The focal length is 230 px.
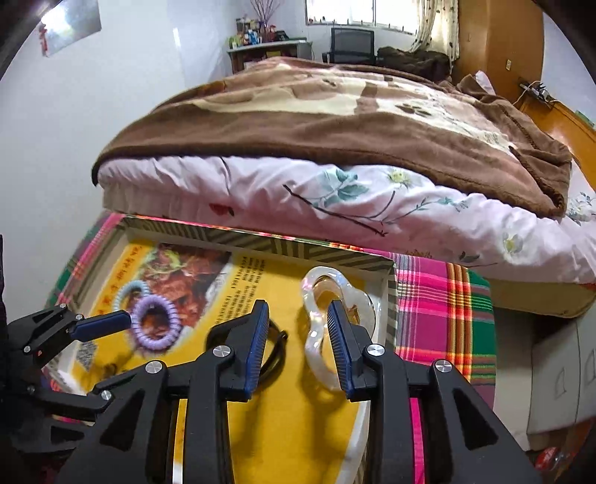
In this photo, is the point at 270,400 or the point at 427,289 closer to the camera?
the point at 270,400

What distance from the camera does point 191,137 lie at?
495 millimetres

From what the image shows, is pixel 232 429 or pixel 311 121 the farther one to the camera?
pixel 311 121

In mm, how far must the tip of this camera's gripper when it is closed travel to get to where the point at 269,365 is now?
52

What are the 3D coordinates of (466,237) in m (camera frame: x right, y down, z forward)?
(0.291, -0.022, 0.314)

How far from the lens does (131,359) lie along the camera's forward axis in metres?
0.158

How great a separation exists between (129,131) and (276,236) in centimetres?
69.5

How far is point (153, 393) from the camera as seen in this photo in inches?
2.06

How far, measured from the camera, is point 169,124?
0.539m

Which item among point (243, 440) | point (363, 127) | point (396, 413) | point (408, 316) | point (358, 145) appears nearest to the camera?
point (396, 413)

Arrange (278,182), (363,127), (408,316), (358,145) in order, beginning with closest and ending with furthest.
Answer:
(408,316), (278,182), (358,145), (363,127)

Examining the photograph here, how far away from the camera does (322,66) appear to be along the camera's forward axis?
116.8 centimetres

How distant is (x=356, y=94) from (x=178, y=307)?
88.4 centimetres

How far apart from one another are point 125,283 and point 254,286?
0.163 m

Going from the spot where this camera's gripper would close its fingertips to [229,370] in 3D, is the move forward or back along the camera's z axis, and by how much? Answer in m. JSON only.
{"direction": "back", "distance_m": 0.057}

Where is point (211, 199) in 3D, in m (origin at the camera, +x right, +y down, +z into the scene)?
(-0.175, -0.105, 0.448)

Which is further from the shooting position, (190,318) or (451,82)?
(451,82)

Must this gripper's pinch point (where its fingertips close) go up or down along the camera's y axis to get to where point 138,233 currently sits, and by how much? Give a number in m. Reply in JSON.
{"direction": "up", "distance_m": 0.058}

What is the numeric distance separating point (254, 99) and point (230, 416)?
787mm

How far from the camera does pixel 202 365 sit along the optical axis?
6.9cm

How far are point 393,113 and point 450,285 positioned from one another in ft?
1.943

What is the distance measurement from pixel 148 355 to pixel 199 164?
40.3 cm

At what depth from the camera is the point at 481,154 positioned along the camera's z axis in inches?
17.91

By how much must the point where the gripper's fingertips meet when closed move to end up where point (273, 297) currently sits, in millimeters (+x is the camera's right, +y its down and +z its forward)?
(-20, 5, 67)

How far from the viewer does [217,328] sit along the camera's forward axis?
0.531 ft

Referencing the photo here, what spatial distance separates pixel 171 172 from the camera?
449 mm

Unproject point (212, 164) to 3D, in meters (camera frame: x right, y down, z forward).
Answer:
(-0.176, -0.181, 0.439)
